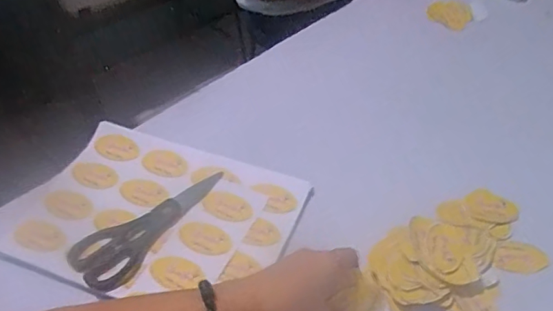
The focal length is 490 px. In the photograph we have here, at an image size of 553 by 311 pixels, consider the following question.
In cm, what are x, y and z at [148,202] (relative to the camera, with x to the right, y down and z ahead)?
(-14.9, 5.6, 57.0)

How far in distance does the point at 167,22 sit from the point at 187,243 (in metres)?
1.327

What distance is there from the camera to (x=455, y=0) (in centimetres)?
87.9

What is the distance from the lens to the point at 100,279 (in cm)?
49.9

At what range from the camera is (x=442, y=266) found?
0.485 m

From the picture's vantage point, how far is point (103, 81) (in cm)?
171.5

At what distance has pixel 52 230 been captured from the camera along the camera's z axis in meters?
0.547

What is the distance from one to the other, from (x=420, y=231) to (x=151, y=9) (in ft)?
4.588

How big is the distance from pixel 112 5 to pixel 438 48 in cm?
110.8

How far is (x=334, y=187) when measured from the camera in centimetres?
91.7

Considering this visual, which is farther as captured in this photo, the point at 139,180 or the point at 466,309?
the point at 139,180

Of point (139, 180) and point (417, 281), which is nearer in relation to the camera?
point (417, 281)

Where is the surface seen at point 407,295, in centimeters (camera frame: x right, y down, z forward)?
(12.7, 13.5, 46.9)

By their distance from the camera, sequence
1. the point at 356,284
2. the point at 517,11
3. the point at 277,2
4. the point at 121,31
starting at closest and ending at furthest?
the point at 356,284, the point at 517,11, the point at 277,2, the point at 121,31

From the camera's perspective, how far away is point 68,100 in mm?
1674

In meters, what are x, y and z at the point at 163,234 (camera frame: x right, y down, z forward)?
(-0.124, 0.087, 0.537)

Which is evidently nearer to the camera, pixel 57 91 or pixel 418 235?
pixel 418 235

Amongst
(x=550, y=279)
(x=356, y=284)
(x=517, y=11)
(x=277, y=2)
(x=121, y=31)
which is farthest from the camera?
(x=121, y=31)

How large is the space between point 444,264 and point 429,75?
43.2cm

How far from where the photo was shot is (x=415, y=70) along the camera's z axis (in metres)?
0.845

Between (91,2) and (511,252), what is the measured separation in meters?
1.394

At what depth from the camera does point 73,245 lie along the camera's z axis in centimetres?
52.9

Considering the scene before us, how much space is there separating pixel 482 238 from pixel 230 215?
10.98 inches
